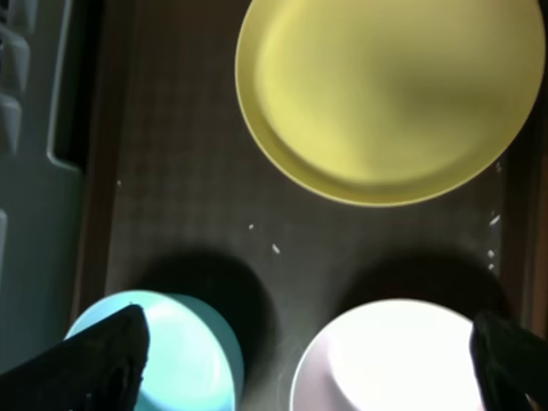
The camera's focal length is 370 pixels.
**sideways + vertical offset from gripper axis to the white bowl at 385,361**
In the gripper's frame, pointing the fingers straight at the white bowl at 385,361 calls for a shift of 2.0 inches to the right and 4.6 inches down.

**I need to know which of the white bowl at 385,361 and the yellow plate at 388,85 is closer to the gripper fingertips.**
Of the two candidates, the white bowl at 385,361 and the yellow plate, the one nearest the TCP is the white bowl.

